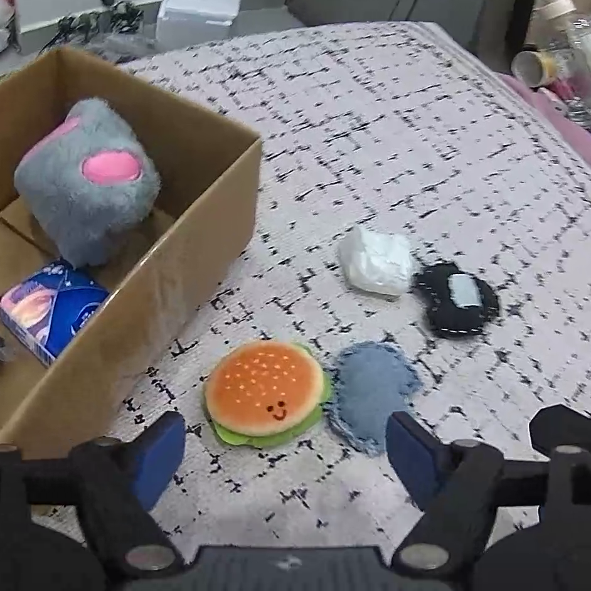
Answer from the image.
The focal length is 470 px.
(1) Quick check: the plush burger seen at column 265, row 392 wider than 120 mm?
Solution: No.
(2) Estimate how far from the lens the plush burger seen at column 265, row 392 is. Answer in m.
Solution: 0.217 m.
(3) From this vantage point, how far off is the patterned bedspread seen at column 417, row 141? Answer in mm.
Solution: 380 mm.
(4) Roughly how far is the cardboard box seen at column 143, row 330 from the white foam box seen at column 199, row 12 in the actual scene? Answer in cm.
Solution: 112.1 cm.
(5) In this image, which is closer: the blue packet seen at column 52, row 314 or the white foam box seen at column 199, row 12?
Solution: The blue packet.
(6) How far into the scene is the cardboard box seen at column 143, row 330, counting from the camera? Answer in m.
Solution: 0.194 m.
